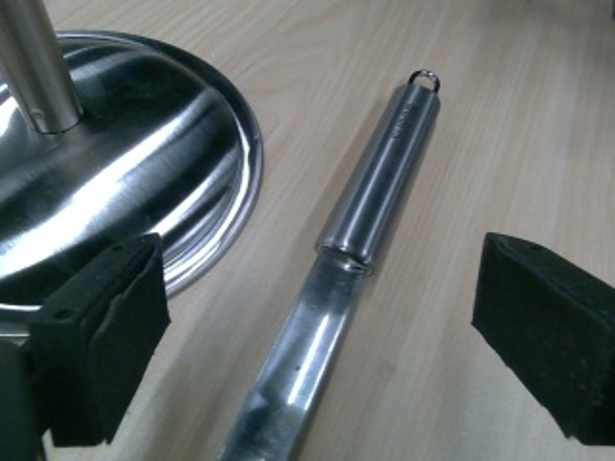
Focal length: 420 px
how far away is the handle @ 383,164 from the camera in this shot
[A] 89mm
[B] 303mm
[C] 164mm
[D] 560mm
C
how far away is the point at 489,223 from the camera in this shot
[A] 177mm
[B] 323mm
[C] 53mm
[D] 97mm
A
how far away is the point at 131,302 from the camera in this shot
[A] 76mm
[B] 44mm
A
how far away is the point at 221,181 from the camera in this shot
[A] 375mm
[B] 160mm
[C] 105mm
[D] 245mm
B
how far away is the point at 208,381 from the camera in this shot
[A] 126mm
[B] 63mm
A
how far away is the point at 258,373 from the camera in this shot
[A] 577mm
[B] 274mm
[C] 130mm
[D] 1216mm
C
